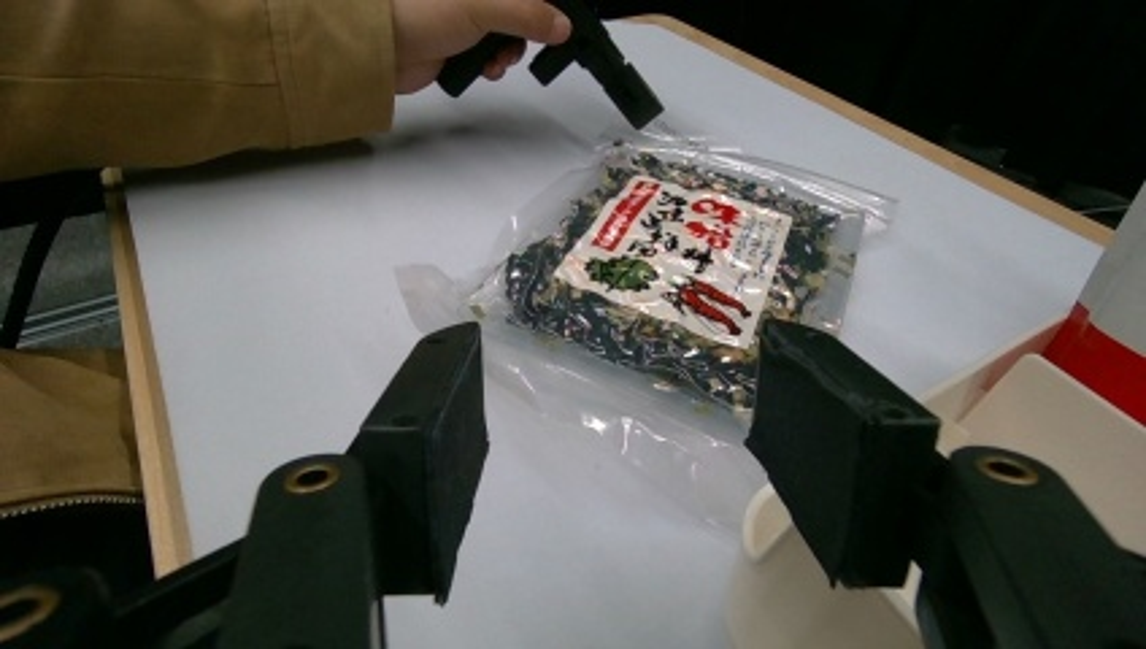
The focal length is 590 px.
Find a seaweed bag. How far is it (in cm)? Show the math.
Pixel: (701, 239)
Edges: (537, 201), (842, 319)
Size in pixels = √((842 - 537)² + (319 - 201)²) = 327 px
Real size ≈ 18.7 cm
Distance = focal length × real size / size in pixels = 590 × 18.7 / 327 = 33.7 cm
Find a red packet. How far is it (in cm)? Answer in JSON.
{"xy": [1095, 347], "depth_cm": 21.5}
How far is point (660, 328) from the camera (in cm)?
27.2
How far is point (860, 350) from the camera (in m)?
0.29
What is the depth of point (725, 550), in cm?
21.2
